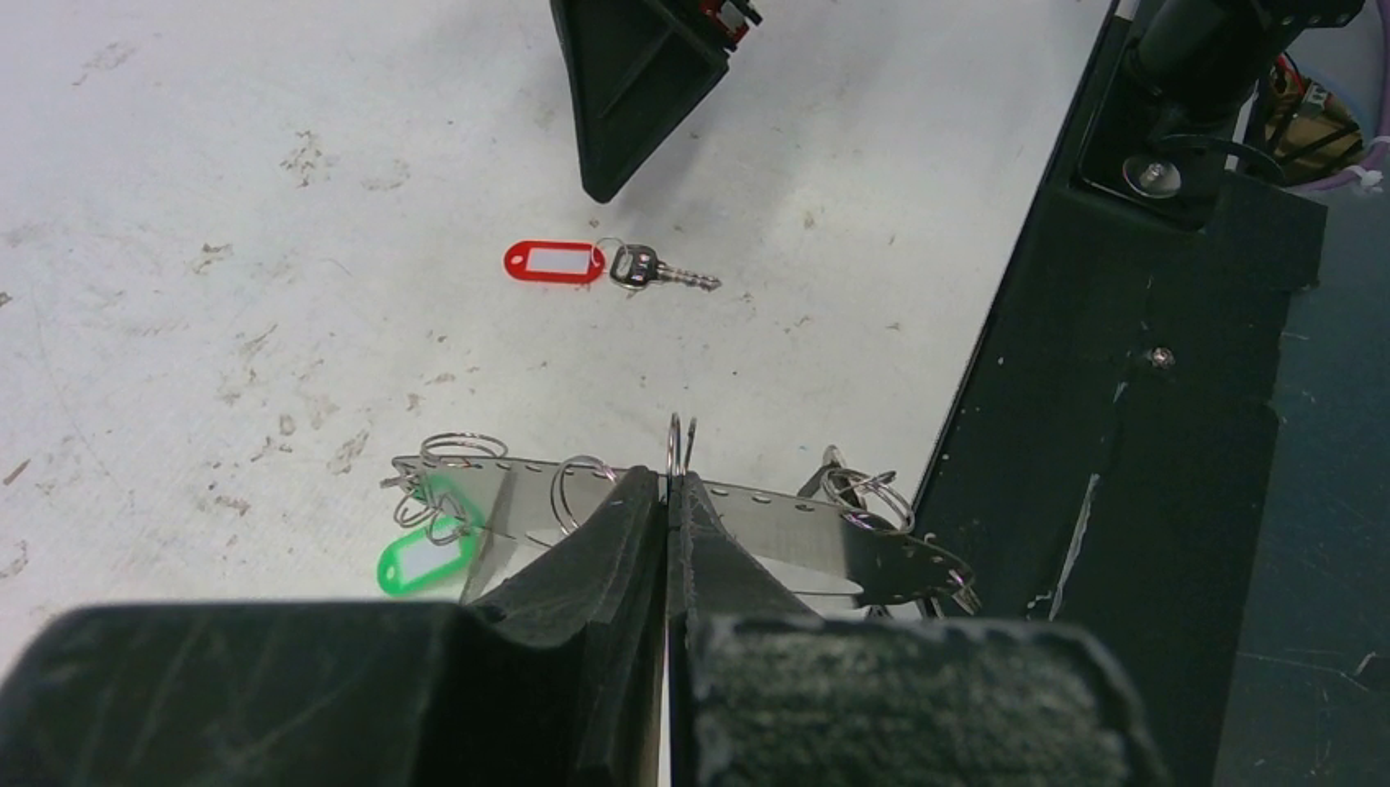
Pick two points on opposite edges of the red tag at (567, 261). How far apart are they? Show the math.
Actual size ≈ 4.9 cm
Endpoints: (505, 258), (605, 264)
Size in the image = sqrt((605 - 505)^2 + (264 - 258)^2) = 100 px
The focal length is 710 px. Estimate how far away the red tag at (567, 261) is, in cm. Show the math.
Distance from the camera = focal length * actual size / size in the image = 710 * 4.9 / 100 = 34.8 cm
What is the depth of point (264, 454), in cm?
30.6
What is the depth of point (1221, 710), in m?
0.273
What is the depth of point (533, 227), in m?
0.356
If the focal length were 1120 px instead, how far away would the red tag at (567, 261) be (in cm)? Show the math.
Distance from the camera = focal length * actual size / size in the image = 1120 * 4.9 / 100 = 54.9 cm
